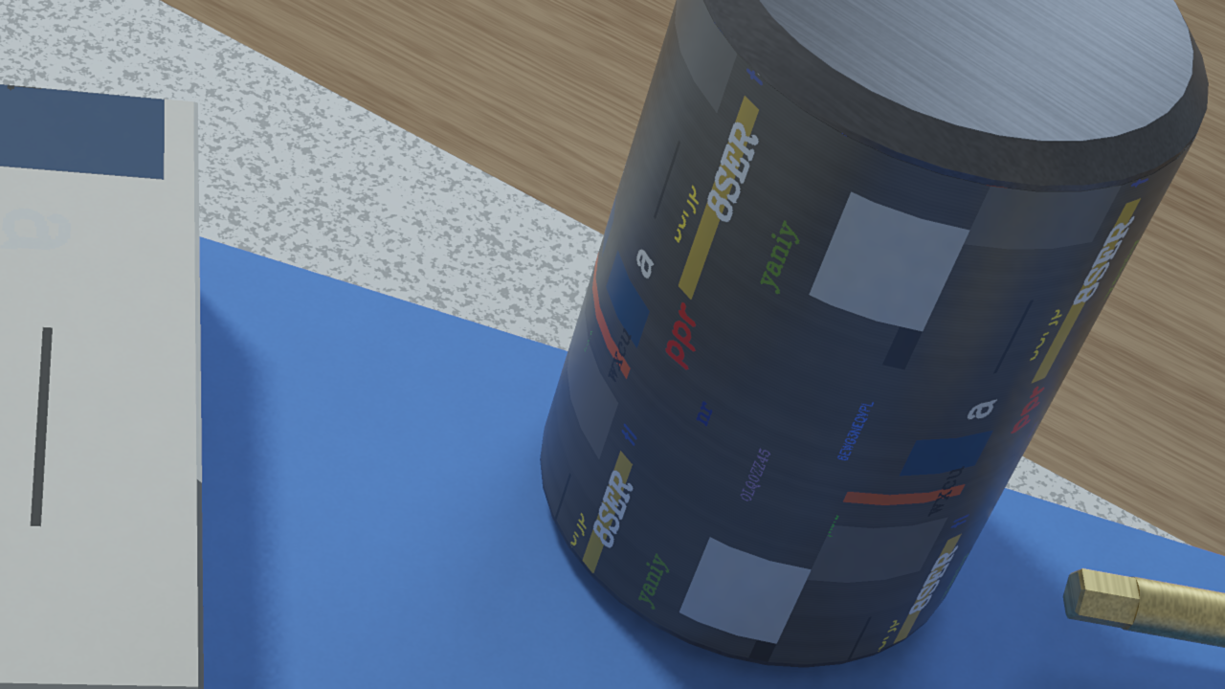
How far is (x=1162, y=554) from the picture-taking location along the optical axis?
0.378 metres

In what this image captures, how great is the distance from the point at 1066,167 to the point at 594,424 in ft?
0.298

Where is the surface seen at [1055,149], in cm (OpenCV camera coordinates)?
(5.6, -2.5, 26.6)

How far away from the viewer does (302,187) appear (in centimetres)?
39.5

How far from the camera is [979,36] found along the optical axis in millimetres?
279

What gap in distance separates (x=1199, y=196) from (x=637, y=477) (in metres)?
1.496

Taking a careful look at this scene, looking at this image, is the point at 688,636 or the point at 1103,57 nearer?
the point at 1103,57

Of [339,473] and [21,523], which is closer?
[21,523]

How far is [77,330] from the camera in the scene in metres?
0.303

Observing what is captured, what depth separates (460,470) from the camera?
35.3 centimetres

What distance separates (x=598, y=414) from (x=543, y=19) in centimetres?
139.5

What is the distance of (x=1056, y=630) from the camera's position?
0.359 meters

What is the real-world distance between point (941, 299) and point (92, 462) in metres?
0.117

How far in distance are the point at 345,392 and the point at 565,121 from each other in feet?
4.123

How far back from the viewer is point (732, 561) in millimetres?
318

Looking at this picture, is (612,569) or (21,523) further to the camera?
(612,569)

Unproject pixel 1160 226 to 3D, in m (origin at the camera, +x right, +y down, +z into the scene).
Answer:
(0.439, -0.095, 1.687)

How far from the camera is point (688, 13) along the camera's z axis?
28.5 cm

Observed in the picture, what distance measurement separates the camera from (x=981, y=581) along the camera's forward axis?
0.363 m

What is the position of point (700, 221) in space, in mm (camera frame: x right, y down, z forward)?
(12, -17, 289)

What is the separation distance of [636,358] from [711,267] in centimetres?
2.6
